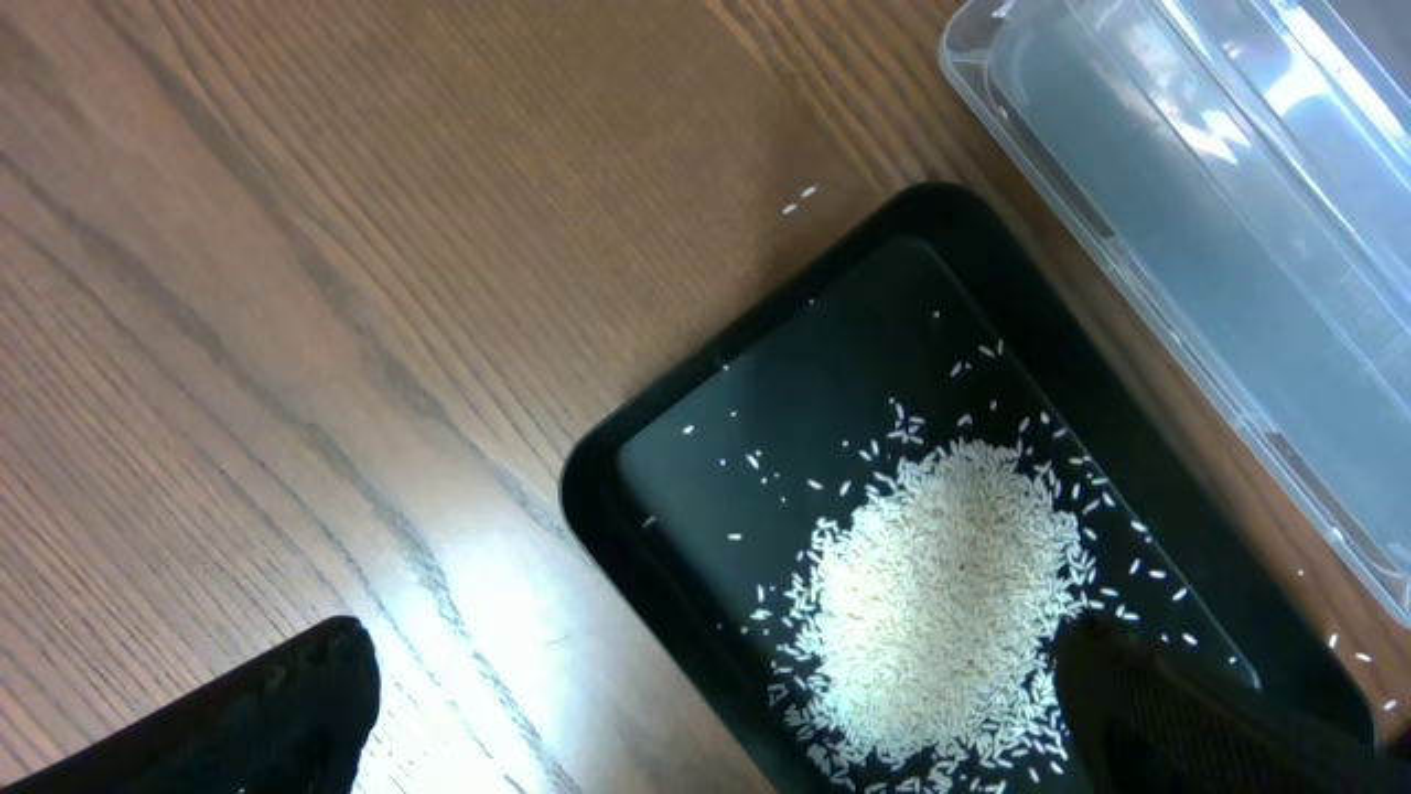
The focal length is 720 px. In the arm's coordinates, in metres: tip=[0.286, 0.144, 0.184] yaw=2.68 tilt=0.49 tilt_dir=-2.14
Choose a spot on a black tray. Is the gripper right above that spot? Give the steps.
Black tray: pixel (922, 290)
Spot straight below the gripper: (679, 500)
Gap right in the image ≈ 0.096 m
Gap up in the image ≈ 0.086 m
Image right, in the arm's axes = (cos(yaw), sin(yaw)) = (cos(2.68), sin(2.68)) = (-0.895, 0.445)
Image up, in the arm's axes = (-sin(yaw), cos(yaw)) = (-0.445, -0.895)
Move = gap right · image right + gap up · image up = 0.096 · (-0.895, 0.445) + 0.086 · (-0.445, -0.895) = (-0.124, -0.034) m
Target = tip + move = (0.286, 0.144) + (-0.124, -0.034) = (0.162, 0.110) m
Length of the move = √((-0.124)² + (-0.034)²) = 0.129 m
Lined up (within 0.02 m)? 0.129 ≥ 0.02, so no
